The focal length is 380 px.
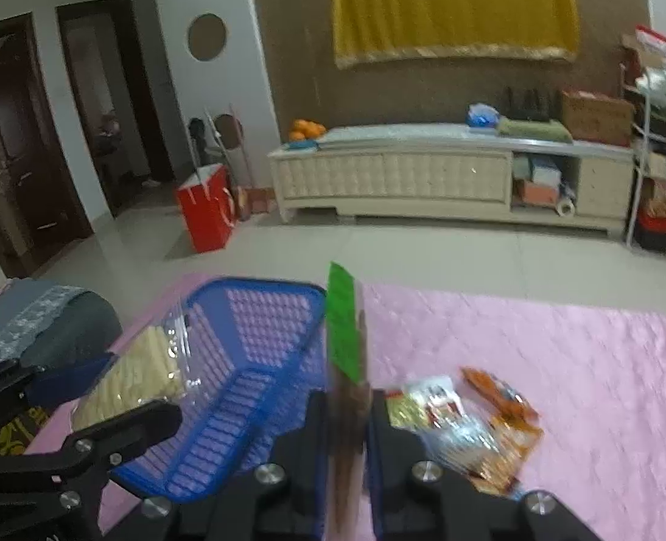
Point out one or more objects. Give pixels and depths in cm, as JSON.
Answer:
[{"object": "desk", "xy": [618, 408], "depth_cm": 31.0}]

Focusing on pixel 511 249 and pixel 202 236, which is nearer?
pixel 511 249

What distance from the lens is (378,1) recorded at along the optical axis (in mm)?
1410

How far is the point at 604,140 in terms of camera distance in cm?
121.6

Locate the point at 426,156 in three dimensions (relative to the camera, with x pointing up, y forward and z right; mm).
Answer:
(492, 1510, 394)

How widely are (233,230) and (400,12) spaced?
142.0 centimetres

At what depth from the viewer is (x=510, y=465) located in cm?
28.6

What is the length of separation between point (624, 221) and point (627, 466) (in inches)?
60.11

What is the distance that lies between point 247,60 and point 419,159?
115.1 centimetres

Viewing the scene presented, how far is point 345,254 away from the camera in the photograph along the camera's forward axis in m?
1.559

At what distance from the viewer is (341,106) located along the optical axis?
187.0 cm

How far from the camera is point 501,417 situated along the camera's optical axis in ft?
1.131

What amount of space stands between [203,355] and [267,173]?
6.371ft

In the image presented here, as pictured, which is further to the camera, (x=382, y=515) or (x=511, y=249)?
(x=511, y=249)

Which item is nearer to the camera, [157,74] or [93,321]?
[93,321]

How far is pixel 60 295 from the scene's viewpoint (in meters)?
0.813

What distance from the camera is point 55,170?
2.276 metres

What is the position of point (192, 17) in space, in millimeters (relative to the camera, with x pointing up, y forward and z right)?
(1545, 1749, -849)
